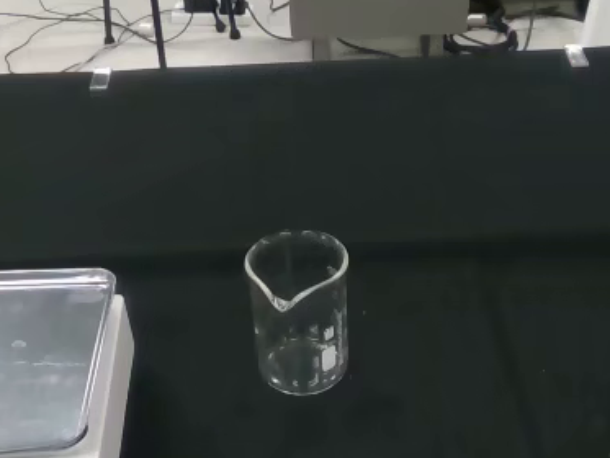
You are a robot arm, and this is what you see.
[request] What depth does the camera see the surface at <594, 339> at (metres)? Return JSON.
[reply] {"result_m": 0.723}
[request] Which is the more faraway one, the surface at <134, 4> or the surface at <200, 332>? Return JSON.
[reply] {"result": "surface at <134, 4>"}
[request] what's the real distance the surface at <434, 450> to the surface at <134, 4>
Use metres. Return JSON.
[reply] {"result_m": 2.539}
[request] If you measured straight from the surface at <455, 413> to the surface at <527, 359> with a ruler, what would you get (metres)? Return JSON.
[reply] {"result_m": 0.077}
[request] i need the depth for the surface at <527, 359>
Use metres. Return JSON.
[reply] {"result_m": 0.709}
